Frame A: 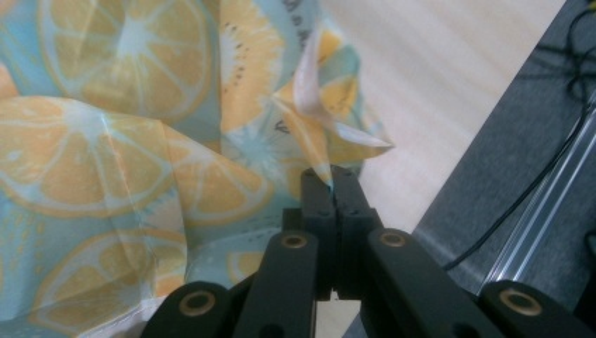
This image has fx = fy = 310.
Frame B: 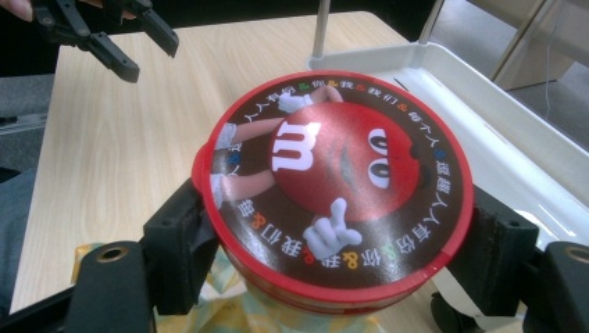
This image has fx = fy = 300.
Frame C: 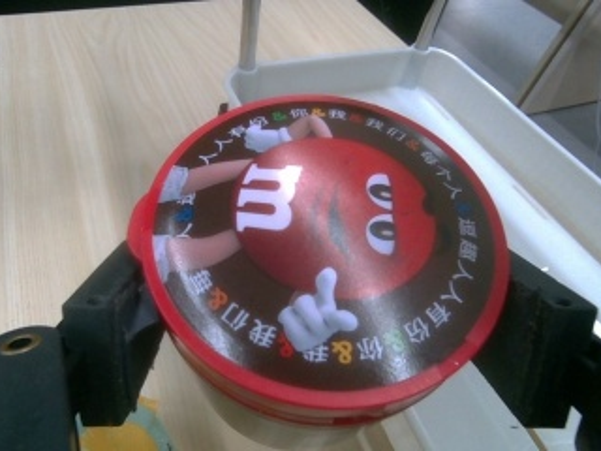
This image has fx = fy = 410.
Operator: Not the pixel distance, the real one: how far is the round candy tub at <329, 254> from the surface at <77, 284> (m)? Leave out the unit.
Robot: 0.234
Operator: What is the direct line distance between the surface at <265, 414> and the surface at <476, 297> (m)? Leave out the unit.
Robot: 0.042
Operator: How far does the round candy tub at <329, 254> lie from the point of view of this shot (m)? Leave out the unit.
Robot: 0.075
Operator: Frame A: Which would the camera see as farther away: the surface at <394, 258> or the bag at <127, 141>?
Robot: bag at <127, 141>
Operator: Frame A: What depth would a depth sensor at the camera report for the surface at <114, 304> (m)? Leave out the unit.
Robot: 0.105
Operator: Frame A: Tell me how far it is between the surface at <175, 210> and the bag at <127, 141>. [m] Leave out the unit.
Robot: 0.028
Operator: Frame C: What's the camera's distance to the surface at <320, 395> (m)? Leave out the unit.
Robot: 0.061
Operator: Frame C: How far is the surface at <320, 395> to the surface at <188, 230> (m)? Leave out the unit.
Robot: 0.037
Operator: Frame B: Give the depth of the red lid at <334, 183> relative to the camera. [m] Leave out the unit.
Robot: 0.073
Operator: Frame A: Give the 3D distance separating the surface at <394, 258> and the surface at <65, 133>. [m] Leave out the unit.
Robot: 0.108
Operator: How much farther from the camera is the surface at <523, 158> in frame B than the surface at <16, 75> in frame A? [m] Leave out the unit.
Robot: 0.220
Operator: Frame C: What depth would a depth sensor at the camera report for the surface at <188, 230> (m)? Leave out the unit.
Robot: 0.075
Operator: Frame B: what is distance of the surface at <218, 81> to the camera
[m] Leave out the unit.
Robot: 0.452
